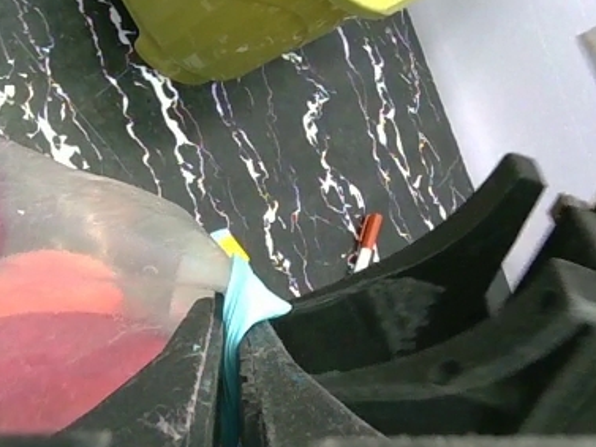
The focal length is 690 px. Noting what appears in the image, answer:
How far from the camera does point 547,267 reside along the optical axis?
181mm

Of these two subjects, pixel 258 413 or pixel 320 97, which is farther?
pixel 320 97

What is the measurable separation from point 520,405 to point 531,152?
64.3 cm

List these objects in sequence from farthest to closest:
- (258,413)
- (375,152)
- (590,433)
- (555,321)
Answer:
(375,152) > (590,433) > (555,321) > (258,413)

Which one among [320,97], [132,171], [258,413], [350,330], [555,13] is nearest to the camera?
[258,413]

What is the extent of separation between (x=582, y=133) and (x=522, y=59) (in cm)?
10.3

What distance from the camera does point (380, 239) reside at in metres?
0.64

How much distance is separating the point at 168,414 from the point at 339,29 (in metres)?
0.64

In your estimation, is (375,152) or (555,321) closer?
(555,321)

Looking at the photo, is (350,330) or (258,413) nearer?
(258,413)

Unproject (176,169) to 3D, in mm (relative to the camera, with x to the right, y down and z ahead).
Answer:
(-87, -38, 480)

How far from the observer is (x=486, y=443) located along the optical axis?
0.03 metres

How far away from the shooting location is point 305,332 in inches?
9.57

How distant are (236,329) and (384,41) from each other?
25.83 inches

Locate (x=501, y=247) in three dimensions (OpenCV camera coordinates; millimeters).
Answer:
(66, 8, 229)

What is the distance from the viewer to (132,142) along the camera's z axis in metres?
0.46

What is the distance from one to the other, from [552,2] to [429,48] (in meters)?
0.14

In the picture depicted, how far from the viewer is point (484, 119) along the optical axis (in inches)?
31.81

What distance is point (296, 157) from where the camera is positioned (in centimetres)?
58.0

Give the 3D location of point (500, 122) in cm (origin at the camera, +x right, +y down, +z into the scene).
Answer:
(22.7, -11.4, 79.7)

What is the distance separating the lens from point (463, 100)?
808 millimetres

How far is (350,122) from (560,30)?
0.27 m

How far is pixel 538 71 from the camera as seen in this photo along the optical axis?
0.76m
